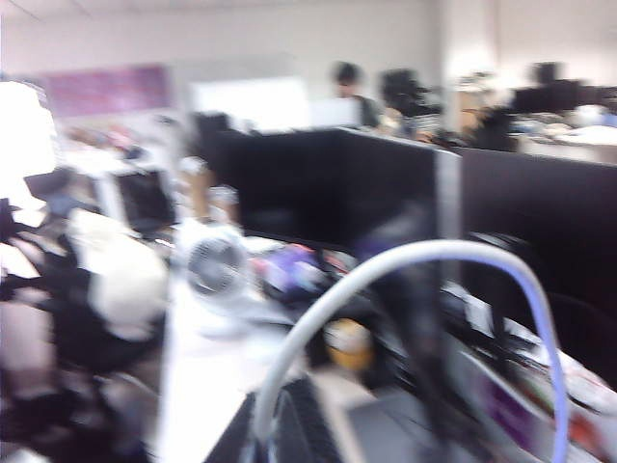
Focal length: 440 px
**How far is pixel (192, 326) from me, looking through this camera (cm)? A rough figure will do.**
Estimated at 143 cm.

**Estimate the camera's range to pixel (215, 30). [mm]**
Looks like 4836 mm.

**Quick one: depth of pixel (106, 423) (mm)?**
About 1552 mm from the camera.

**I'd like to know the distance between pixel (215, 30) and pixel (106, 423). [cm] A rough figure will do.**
About 438 cm.

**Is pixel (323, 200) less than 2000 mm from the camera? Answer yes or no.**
Yes

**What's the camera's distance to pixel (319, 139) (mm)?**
Estimated at 1190 mm.

